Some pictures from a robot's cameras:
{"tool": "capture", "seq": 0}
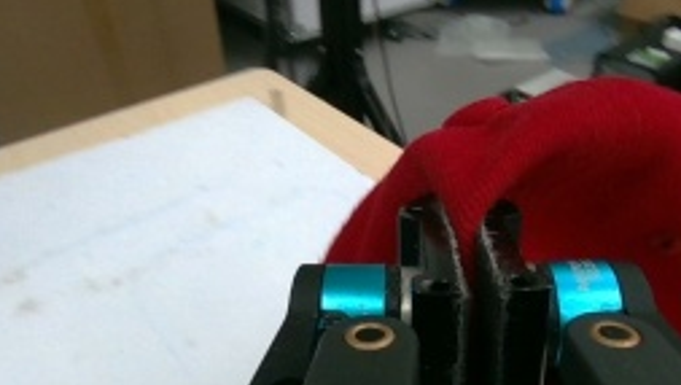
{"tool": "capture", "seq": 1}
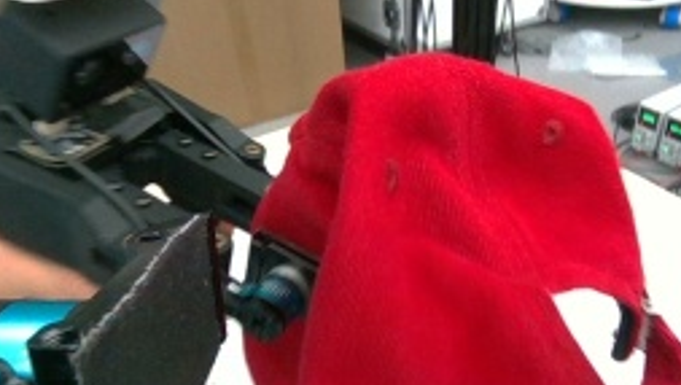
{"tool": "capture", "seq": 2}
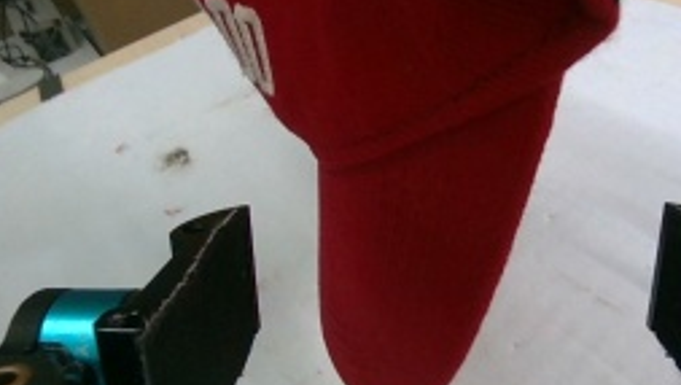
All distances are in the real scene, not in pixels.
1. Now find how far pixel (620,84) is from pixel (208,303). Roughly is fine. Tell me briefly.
I'd say 332 mm.
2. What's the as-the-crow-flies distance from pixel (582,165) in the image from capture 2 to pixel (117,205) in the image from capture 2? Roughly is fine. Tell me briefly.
Best guess: 275 mm.
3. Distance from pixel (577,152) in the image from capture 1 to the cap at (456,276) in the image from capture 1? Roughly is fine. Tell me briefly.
It's about 43 mm.
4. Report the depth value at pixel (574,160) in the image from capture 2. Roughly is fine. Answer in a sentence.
Pixel (574,160) in the image from capture 2 sits about 306 mm away.
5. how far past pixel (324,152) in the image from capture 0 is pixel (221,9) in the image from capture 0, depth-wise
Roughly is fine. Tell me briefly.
Estimated 2003 mm.
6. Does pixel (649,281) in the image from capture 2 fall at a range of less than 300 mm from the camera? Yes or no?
Yes.
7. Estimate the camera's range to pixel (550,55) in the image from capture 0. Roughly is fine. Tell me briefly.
Estimated at 2283 mm.
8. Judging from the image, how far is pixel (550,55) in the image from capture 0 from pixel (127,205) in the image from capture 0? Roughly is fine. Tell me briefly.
roughly 2132 mm
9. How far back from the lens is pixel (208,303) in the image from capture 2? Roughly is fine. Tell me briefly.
Depth: 88 mm.
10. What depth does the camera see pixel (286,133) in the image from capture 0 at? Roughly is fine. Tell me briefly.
It's 573 mm away.
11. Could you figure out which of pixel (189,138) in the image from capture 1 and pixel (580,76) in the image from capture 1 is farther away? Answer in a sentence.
The farther one is pixel (580,76) in the image from capture 1.
